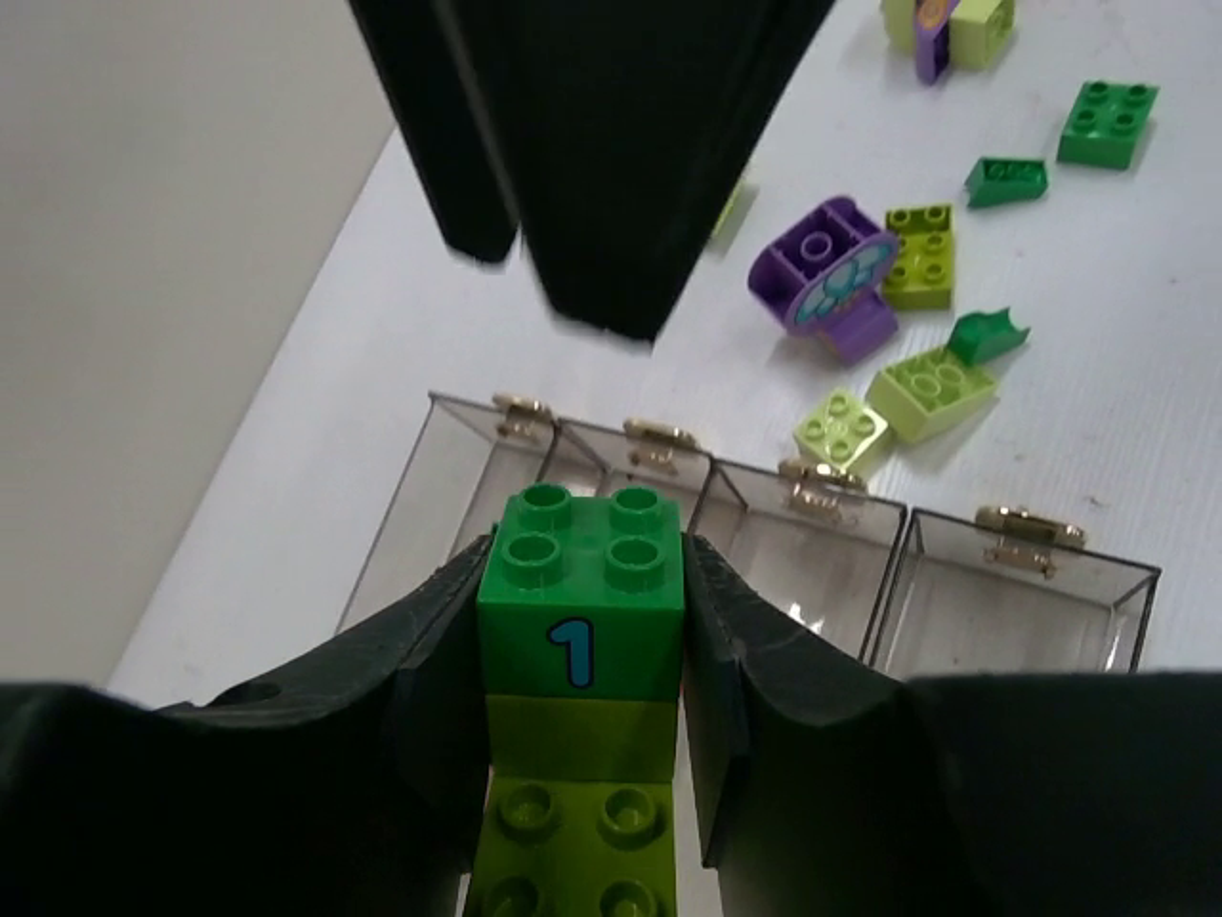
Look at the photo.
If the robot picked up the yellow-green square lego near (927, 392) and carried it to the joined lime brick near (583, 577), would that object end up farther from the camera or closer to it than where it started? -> closer
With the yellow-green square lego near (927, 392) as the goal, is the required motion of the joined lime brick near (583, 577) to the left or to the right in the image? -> right
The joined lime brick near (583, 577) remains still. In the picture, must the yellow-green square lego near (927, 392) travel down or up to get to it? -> down
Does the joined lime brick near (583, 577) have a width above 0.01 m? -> yep
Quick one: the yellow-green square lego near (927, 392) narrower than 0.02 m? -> nope
